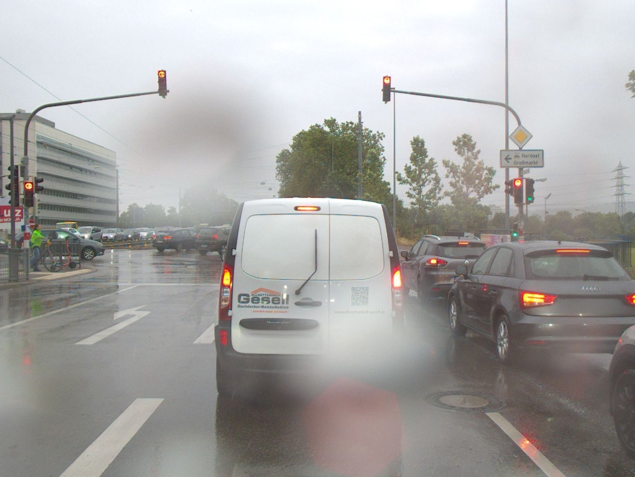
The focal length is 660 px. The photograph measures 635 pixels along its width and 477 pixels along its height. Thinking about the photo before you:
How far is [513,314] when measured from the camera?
7.36 m

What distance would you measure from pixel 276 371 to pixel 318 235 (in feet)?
3.79

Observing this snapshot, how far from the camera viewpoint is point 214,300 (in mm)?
5779

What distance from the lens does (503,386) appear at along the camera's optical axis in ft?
23.5

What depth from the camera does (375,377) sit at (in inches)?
224

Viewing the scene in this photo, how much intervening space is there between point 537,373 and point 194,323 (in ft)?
12.6

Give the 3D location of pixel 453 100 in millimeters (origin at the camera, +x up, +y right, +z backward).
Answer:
(4639, 4787, -23301)

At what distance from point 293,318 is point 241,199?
1.11m

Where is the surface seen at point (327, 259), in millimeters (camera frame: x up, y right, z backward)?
(-175, 82, -5739)

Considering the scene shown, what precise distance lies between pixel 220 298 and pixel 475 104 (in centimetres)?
1907

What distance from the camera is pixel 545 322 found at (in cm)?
722

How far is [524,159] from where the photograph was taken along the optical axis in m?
23.0

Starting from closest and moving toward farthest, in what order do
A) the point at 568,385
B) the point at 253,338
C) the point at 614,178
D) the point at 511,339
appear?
the point at 253,338
the point at 568,385
the point at 511,339
the point at 614,178

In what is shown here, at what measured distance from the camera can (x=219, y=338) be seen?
18.7ft

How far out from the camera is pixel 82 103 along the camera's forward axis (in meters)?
23.0

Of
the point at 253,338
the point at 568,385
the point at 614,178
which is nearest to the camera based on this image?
the point at 253,338

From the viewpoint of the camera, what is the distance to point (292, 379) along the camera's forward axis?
221 inches

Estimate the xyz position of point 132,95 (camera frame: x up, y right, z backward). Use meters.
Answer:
(4.66, -6.34, -22.83)

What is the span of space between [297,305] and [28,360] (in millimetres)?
19600

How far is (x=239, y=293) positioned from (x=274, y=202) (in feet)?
2.66

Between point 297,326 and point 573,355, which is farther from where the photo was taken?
point 573,355

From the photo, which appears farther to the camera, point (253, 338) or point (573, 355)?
point (573, 355)

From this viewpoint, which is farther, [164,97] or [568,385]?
[164,97]
